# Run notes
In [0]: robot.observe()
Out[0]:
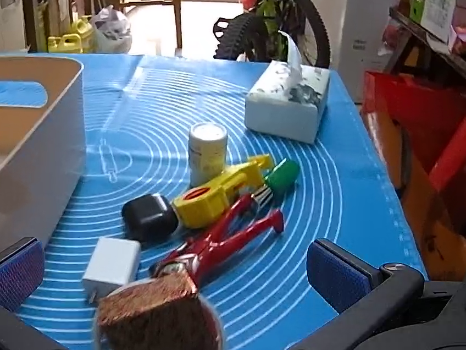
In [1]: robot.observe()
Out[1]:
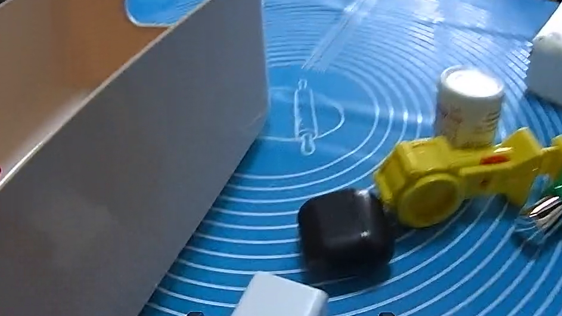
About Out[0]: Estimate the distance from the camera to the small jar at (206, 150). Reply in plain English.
The distance from the camera to the small jar at (206, 150) is 37.6 centimetres.

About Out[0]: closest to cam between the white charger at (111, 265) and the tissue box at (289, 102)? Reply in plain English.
Looking at the white charger at (111, 265) and the tissue box at (289, 102), the camera sits closer to the white charger.

